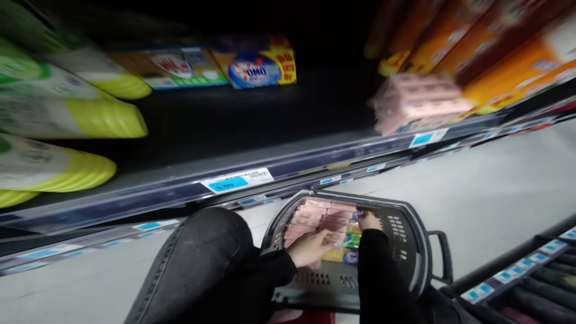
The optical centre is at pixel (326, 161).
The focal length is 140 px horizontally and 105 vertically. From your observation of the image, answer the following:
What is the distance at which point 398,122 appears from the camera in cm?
20.1

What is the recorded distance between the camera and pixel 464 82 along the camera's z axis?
21.9 centimetres

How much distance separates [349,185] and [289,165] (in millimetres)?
810

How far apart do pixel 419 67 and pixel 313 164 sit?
29.6 cm

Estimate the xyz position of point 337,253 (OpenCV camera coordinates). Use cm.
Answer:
(4.5, 50.3, 59.4)

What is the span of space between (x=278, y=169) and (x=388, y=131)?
18.4cm

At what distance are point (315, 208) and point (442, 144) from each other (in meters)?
0.567

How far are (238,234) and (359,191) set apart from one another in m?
0.817

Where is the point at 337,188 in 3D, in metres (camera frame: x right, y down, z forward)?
(0.068, 0.241, 0.946)

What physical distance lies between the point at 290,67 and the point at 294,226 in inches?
25.13

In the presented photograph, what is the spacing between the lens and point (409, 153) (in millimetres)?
603

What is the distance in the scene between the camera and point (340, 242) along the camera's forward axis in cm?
55.6

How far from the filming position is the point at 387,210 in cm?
60.0

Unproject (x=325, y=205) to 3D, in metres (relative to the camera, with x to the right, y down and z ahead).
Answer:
(-0.007, 0.249, 0.615)

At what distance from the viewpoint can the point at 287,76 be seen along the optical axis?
254mm

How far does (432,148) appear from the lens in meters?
0.523

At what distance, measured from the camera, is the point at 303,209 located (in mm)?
593

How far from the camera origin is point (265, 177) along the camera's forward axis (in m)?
0.213
